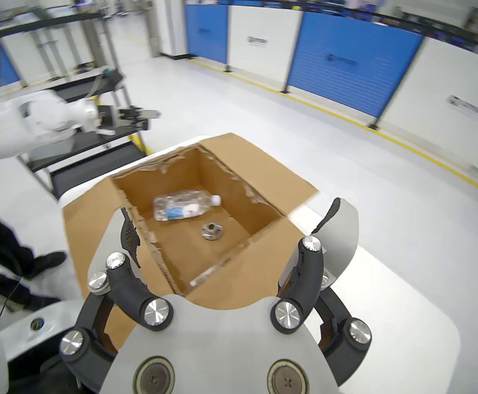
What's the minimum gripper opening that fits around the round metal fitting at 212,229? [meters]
About 0.055 m.

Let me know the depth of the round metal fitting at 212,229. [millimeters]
About 472 mm.

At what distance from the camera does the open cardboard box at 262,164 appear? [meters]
About 0.439 m.

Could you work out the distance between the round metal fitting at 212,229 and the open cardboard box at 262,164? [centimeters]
About 20.9 cm.

